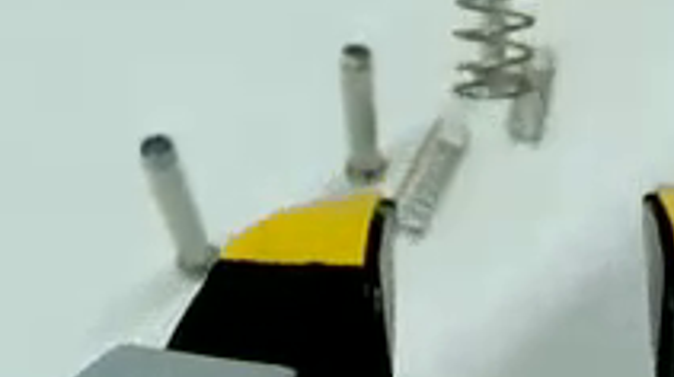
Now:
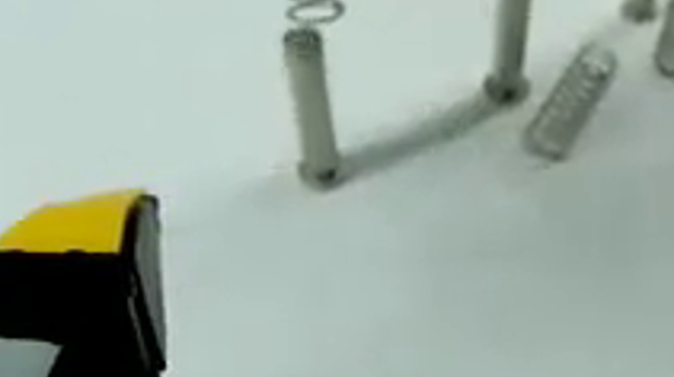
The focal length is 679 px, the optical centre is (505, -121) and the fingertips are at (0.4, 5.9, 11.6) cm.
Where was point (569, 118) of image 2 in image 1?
[427, 194]
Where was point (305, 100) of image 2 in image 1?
[168, 201]
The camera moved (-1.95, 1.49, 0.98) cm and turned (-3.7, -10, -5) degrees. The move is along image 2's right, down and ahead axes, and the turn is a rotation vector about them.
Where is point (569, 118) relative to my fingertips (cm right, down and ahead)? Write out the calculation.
Same point in image 1: (427, 194)
Lens distortion: too large to triangulate
Estimated depth: about 22.6 cm
Right of the camera: about 2.2 cm
Down from the camera: about 8.4 cm
Offset = (right, down, depth) - fingertips = (2.2, 8.4, 22.6) - (0.4, 5.9, 11.6) = (1.8, 2.5, 11.0) cm
If I closed now, would that point be between the fingertips? no
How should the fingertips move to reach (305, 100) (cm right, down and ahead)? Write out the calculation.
Same point in image 1: (168, 201)
Lens distortion: too large to triangulate
Estimated depth: about 18.0 cm
Right of the camera: about -5.7 cm
Down from the camera: about 6.3 cm
Offset = (right, down, depth) - fingertips = (-5.7, 6.3, 18.0) - (0.4, 5.9, 11.6) = (-6.1, 0.4, 6.4) cm
If I closed now, would that point be between the fingertips? no
